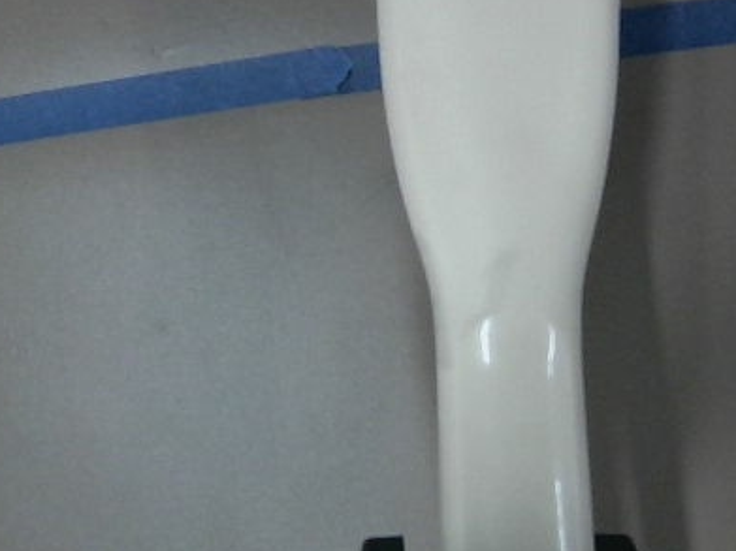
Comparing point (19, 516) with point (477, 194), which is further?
point (19, 516)

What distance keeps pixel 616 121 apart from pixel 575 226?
5.8 centimetres

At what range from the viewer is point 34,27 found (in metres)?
0.194

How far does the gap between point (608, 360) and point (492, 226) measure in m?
0.070

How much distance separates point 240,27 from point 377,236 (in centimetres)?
5.3

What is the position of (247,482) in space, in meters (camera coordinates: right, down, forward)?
(-0.028, 0.048, 0.204)

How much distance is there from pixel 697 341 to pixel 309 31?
0.354ft

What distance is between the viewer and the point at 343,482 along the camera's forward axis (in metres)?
0.202

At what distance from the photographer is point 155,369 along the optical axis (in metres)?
0.202

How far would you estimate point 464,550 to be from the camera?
135 millimetres

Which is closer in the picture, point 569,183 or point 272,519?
point 569,183

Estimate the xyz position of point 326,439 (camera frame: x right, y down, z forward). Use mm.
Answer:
(-9, 37, 201)

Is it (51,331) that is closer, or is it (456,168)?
(456,168)

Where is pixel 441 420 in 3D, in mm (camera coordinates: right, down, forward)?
(12, 24, 142)

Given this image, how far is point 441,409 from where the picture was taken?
0.142 metres

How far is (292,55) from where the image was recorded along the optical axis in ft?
0.621

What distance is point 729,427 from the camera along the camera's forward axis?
0.190 meters

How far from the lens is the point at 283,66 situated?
0.623 ft

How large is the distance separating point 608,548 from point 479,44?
8.6cm

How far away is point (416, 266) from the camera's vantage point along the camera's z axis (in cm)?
19.3

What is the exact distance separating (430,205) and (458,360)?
25 millimetres
